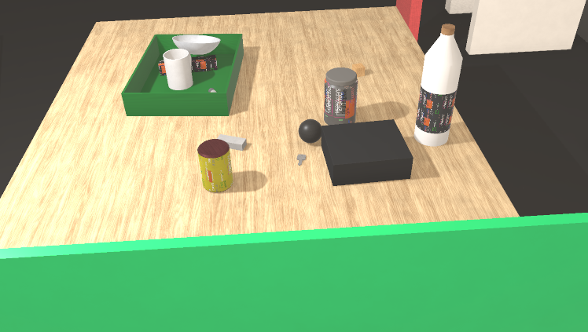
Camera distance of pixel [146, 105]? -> approx. 1.55 m
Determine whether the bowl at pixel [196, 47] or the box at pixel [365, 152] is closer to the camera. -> the box
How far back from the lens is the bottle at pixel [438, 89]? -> approx. 1.33 m
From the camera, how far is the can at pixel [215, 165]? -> approx. 1.24 m
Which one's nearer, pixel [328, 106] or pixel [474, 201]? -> pixel [474, 201]
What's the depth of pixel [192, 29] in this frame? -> approx. 2.06 m
